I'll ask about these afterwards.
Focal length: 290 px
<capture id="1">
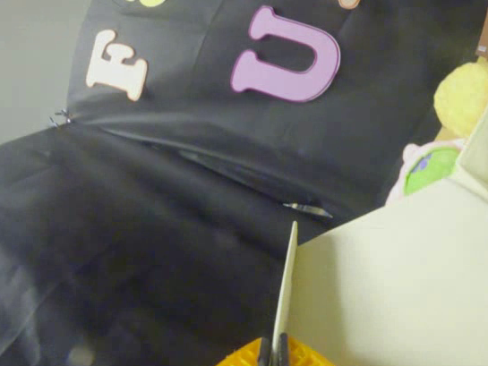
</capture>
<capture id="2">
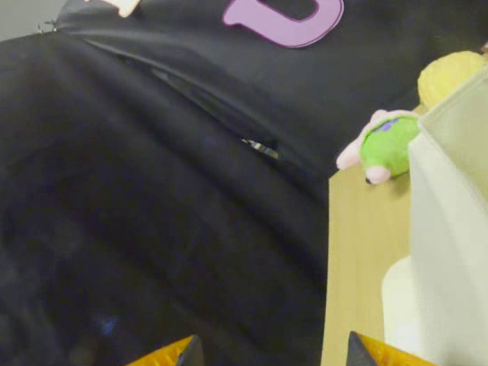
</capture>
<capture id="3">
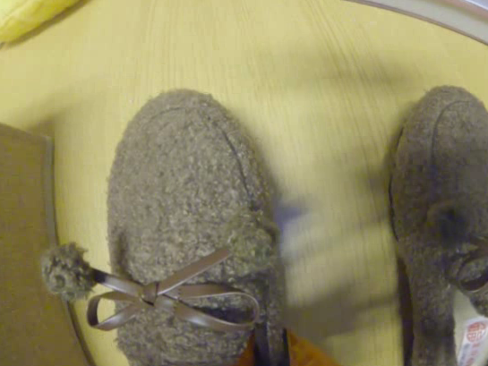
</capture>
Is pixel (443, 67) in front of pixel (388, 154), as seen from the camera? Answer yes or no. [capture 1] Yes.
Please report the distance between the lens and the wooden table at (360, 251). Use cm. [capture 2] 48.8
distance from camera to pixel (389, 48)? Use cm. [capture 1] 69.6
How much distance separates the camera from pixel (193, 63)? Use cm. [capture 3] 19.9
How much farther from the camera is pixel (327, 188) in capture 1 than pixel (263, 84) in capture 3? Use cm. 77.4
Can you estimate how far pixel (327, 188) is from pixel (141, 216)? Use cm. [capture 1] 60.1
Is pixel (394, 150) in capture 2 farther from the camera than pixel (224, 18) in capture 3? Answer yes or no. Yes.
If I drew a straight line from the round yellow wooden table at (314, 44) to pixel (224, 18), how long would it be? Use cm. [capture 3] 7.8
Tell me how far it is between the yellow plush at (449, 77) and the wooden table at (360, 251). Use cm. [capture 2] 40.5
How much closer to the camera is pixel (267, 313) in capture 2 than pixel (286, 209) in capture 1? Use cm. 35.8
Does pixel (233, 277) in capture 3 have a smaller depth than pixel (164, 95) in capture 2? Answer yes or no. Yes.
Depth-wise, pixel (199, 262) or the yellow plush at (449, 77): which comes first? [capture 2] yellow plush at (449, 77)
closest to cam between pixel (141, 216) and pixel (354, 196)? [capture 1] pixel (141, 216)
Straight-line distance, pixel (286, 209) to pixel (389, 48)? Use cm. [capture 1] 67.6
